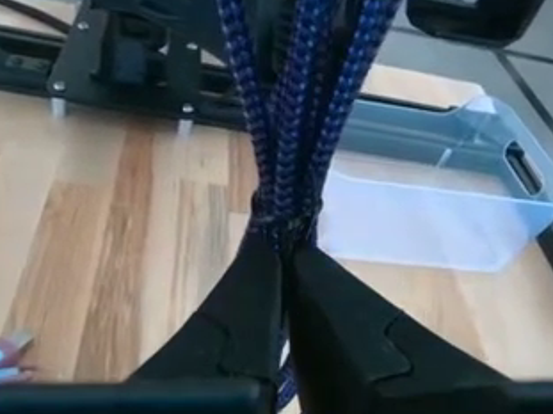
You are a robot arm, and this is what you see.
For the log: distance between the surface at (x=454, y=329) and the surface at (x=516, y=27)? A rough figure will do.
Roughly 11 inches in a straight line.
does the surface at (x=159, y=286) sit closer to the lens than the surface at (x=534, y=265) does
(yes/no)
yes
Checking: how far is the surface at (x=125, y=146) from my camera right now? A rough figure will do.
Maybe 18 inches.
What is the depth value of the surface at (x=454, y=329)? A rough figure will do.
Its depth is about 16 inches.
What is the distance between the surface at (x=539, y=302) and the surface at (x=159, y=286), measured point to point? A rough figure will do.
Just about 11 inches.
